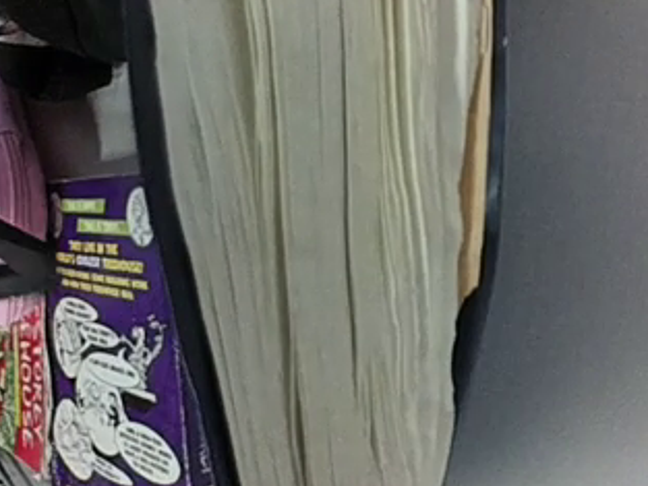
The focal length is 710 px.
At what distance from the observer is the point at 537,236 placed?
173mm

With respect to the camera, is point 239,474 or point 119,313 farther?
point 119,313

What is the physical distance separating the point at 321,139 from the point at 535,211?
0.380 ft

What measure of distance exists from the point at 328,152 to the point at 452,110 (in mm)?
19

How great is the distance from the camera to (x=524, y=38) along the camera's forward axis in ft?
0.560

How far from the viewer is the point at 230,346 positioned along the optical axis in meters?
0.067

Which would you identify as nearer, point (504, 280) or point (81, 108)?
point (504, 280)

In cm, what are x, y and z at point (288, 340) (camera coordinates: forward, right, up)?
(7.1, -0.4, -1.0)

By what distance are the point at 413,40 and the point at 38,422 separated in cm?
37.0

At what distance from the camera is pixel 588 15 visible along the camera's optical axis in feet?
0.514

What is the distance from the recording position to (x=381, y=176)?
76 mm

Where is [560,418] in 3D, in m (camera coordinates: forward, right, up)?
(0.172, 0.060, -0.046)

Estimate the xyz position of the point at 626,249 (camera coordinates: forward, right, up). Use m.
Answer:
(0.156, 0.070, -0.002)

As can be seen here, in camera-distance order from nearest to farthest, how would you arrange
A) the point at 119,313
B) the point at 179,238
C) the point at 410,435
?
the point at 179,238, the point at 410,435, the point at 119,313

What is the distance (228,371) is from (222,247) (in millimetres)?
12

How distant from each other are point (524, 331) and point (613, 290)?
0.028 meters

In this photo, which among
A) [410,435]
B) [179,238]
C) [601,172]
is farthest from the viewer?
[601,172]

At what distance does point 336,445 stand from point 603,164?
11.2cm

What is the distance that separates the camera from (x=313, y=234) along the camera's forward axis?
0.234 feet

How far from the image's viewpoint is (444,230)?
3.28 inches

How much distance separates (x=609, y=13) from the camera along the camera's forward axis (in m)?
0.153

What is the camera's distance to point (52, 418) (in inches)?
14.19
